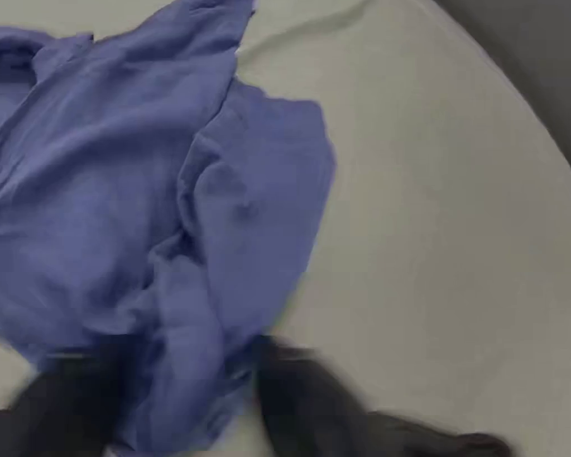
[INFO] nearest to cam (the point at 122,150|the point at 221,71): point at 122,150
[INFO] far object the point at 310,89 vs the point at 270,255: point at 310,89
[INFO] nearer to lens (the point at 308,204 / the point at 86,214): point at 86,214
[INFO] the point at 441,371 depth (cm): 18.2
